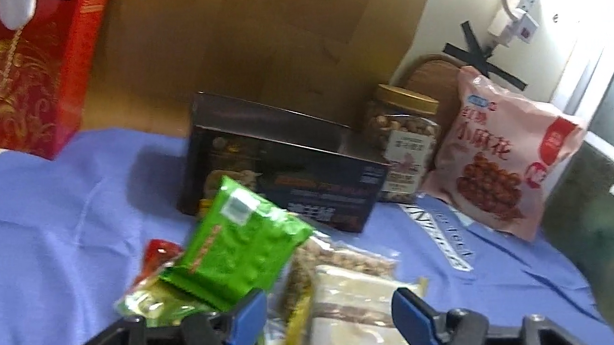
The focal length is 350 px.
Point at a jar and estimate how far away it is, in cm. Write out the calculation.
Position in the image: (399, 125)
Opposite edges: (390, 201), (407, 90)
Size in pixels = sqrt((407 - 390)**2 + (201 - 90)**2) = 112 px
Real size ~ 15.6 cm
Depth = focal length * real size / size in pixels = 350 * 15.6 / 112 = 48.8 cm
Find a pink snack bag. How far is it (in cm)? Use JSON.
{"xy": [503, 142], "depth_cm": 49.1}
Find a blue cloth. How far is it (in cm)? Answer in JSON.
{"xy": [48, 240], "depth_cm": 19.0}
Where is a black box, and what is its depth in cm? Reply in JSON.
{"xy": [311, 166], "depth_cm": 31.9}
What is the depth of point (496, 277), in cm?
40.2
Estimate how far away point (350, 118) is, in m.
0.52
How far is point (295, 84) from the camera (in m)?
0.46
